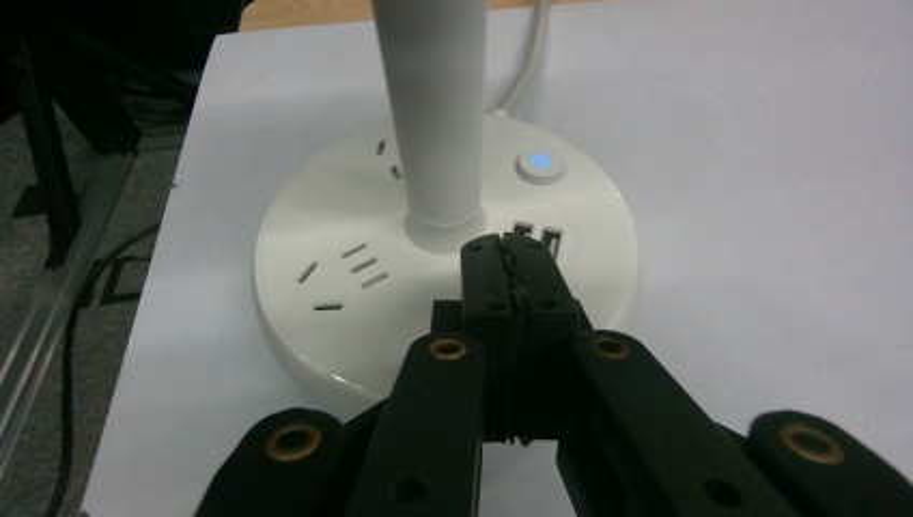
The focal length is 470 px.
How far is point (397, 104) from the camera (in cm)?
10.4
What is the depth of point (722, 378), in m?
0.143
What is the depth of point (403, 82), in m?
0.097
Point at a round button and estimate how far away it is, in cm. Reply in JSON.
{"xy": [541, 162], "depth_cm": 15.6}
